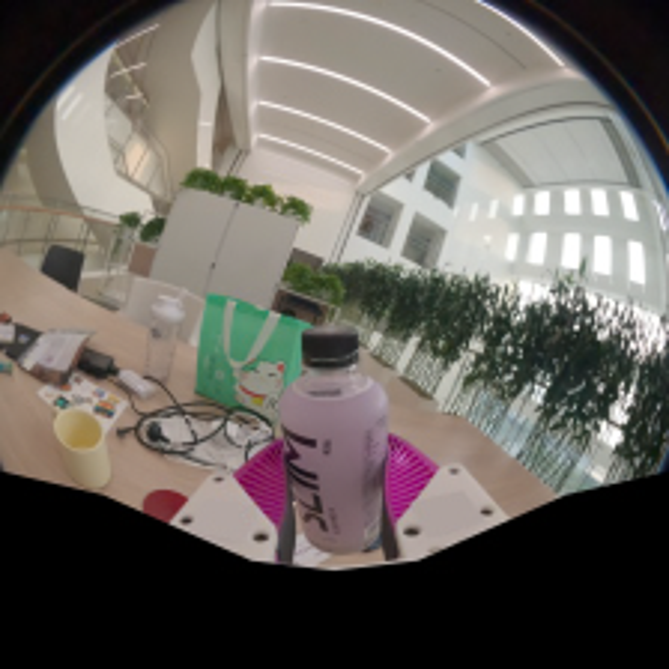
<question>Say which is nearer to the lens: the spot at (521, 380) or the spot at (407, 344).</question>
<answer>spot at (521, 380)</answer>
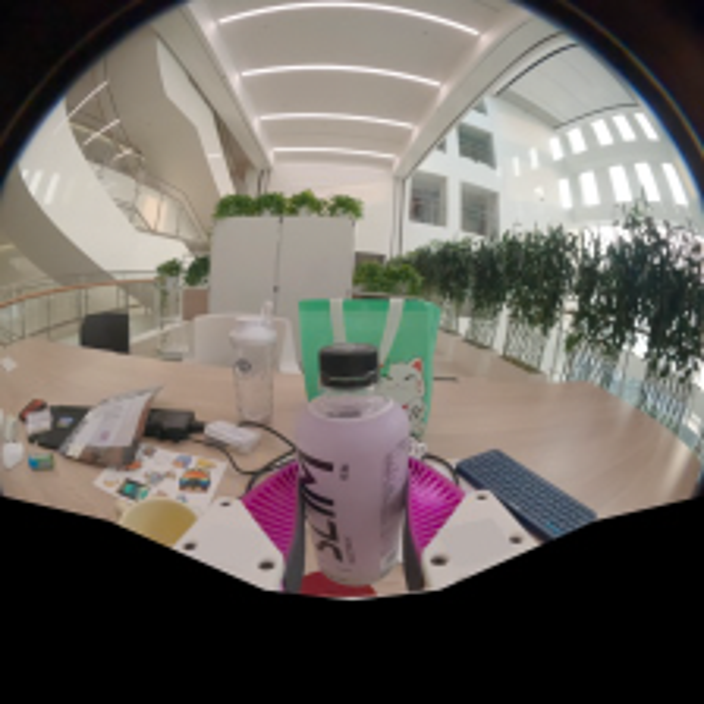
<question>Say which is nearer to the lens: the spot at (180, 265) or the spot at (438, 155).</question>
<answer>spot at (180, 265)</answer>
